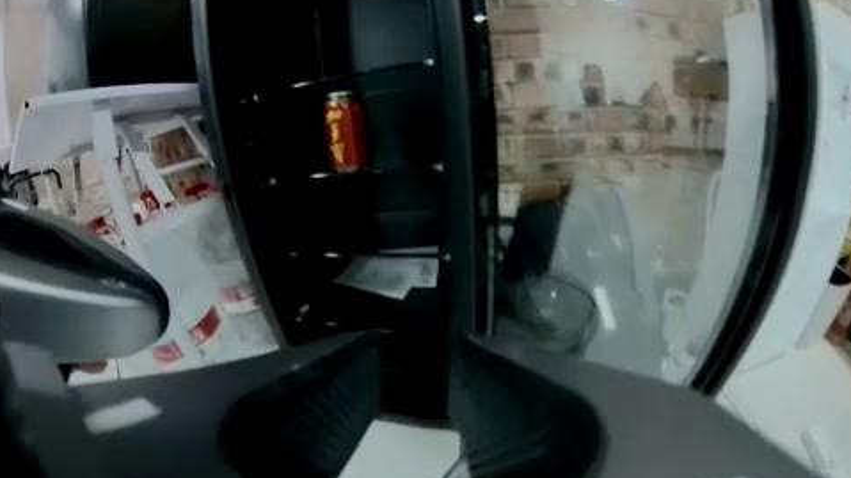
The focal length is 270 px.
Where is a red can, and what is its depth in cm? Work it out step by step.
Location: (347, 139)
Edges: (342, 91), (350, 169)
Size in pixels = sqrt((350 - 342)**2 + (169 - 91)**2) = 78 px
Actual size ~ 11.5 cm
Depth = focal length * actual size / size in pixels = 270 * 11.5 / 78 = 39.8 cm
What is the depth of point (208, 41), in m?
0.29
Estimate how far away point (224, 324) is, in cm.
62.4
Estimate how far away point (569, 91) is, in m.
0.56
